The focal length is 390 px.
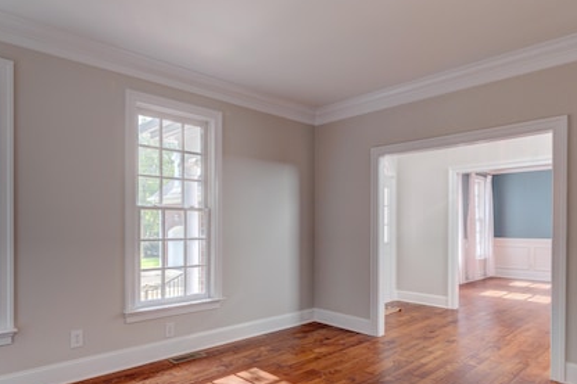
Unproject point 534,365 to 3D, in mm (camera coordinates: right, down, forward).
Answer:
(2253, 1612, 3642)

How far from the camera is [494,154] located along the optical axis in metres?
6.31

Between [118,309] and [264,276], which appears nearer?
[118,309]

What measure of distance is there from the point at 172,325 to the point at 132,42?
2.54 meters

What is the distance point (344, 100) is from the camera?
487 cm

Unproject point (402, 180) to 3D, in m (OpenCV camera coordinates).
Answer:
(1.95, -0.16, 6.99)

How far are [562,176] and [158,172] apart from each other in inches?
138

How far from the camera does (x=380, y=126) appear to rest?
4658 millimetres

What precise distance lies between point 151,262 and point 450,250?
4.63m

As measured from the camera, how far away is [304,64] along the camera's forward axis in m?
3.80

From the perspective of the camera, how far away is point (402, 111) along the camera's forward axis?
4.48 meters

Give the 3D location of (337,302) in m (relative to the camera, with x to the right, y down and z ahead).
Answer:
(0.61, 1.43, 4.91)

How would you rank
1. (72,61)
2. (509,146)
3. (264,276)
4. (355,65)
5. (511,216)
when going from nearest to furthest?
1. (72,61)
2. (355,65)
3. (264,276)
4. (509,146)
5. (511,216)

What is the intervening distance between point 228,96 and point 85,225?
2032 millimetres

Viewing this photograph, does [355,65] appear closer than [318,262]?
Yes

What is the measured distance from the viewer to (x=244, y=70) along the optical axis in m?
3.89

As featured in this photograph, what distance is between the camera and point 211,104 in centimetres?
413

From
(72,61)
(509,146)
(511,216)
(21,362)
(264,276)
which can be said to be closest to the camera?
(21,362)

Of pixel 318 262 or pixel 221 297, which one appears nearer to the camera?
pixel 221 297

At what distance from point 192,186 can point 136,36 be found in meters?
1.46

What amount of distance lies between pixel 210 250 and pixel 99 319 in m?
1.30

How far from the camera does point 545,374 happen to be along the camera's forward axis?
3391 millimetres

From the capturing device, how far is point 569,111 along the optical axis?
3.44 meters
